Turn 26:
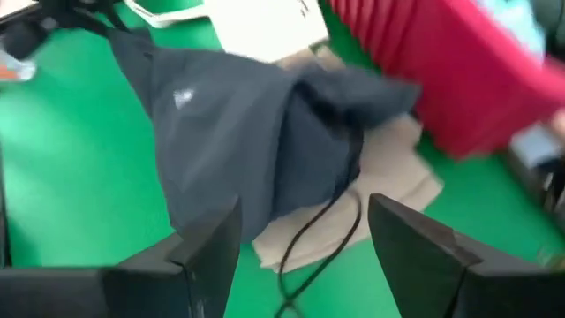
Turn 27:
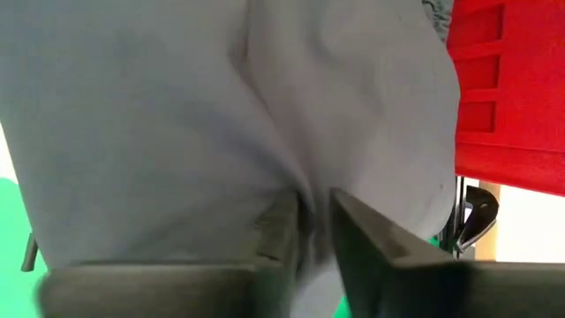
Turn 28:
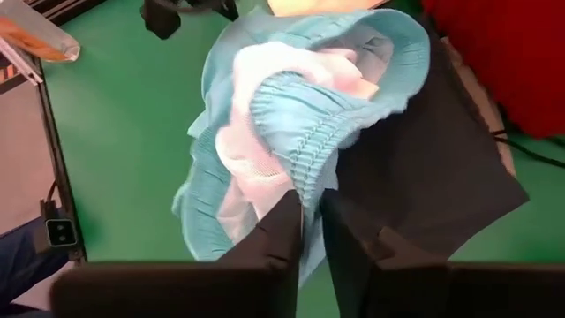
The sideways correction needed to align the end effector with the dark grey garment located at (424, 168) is 0.159 m right.
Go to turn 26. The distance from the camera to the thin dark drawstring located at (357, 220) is 0.394 m.
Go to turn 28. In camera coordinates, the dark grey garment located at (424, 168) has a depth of 0.341 m.
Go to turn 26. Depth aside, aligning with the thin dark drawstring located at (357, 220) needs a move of 0.092 m right and 0.161 m down.
